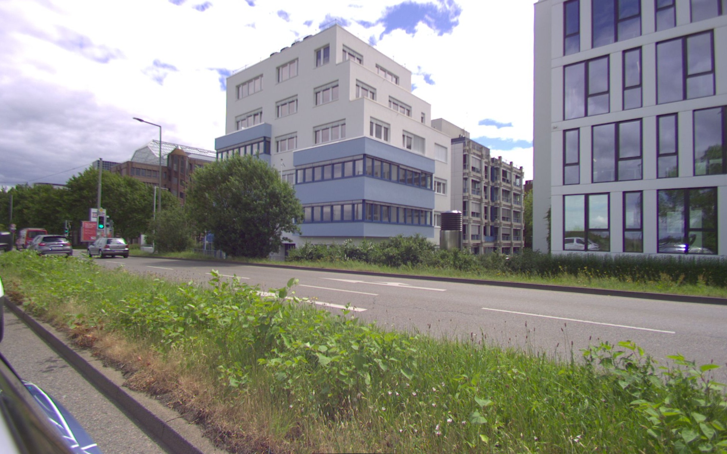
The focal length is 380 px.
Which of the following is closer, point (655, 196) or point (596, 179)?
point (655, 196)

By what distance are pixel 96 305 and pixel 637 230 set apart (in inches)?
863

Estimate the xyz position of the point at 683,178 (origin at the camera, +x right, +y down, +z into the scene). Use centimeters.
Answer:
(1501, -212, 1742)

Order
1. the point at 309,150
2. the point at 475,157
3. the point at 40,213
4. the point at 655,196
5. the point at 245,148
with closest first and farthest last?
1. the point at 655,196
2. the point at 309,150
3. the point at 245,148
4. the point at 475,157
5. the point at 40,213

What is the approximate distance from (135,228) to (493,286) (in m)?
70.4

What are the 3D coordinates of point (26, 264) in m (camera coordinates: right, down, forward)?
(-8.85, 1.00, 10.08)

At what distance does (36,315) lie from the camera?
245 inches

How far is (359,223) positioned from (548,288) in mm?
21392

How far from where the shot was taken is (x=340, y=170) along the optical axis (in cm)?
3937

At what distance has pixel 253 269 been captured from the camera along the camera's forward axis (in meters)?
17.5

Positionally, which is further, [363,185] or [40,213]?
[40,213]

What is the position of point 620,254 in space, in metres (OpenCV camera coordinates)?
(13.06, 1.41, 18.80)

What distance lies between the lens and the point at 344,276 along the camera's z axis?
14.0 meters

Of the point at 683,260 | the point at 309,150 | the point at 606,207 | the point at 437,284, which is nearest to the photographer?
the point at 437,284

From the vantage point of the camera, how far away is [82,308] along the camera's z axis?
587cm

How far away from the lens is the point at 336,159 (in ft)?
108

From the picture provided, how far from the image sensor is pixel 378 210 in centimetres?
3756

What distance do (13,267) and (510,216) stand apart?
72.8 m

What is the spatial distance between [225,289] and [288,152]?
29.3 m

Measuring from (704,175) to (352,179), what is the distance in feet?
71.0

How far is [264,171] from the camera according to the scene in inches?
813

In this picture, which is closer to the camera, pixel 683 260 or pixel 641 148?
pixel 683 260

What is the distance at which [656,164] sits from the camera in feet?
59.3
